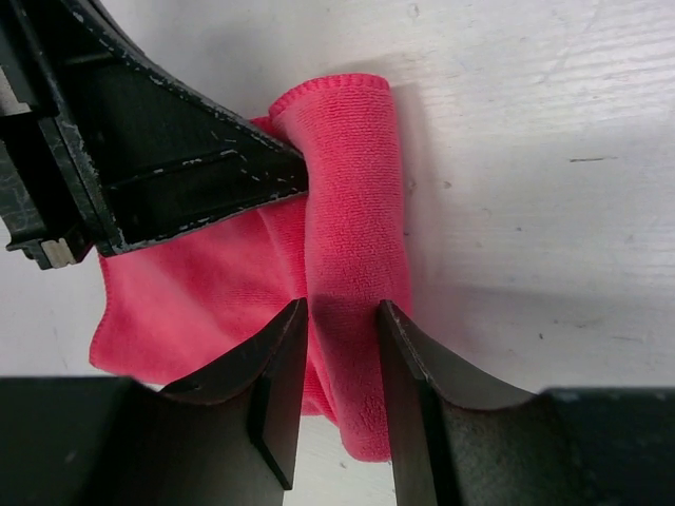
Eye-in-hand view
Query: Looking from the camera, how much further away is the spot at pixel column 38, row 303 than the spot at pixel column 295, row 128?
Result: Approx. 25.1 cm.
Query: Estimate how far from the lens the spot at pixel column 12, row 404 is.
Result: Approx. 3.3 cm.
Query: What distance is the spot at pixel column 422, row 209 from the camera at?
Result: Approx. 17.1 cm.
Query: The spot at pixel column 270, row 357 — depth?
Result: Approx. 9.1 cm.
Query: If you measured from the camera, would the spot at pixel column 655, row 466 or the spot at pixel column 142, row 327 be closer?
Result: The spot at pixel column 655, row 466.
Query: Distance of the spot at pixel column 655, row 466 relative to the spot at pixel column 270, row 357?
Result: Approx. 7.3 cm.
